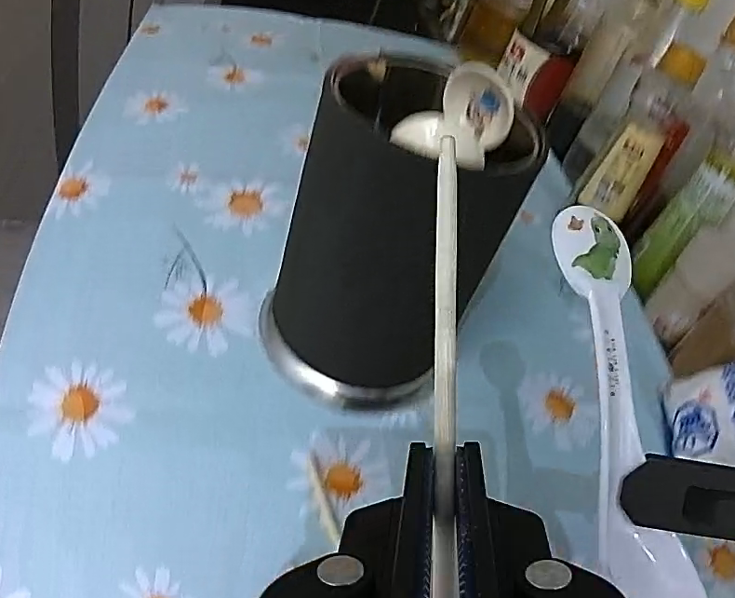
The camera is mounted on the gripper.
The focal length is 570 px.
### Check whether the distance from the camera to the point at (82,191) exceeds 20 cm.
Yes

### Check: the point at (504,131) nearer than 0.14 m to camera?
No

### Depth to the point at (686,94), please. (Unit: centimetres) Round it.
The point at (686,94) sits about 38 cm away.

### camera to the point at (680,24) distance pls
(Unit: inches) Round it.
Its depth is about 17 in.

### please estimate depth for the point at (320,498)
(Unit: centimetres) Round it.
Estimated at 28 cm.

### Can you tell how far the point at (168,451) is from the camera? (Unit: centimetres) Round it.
Looks like 28 cm.

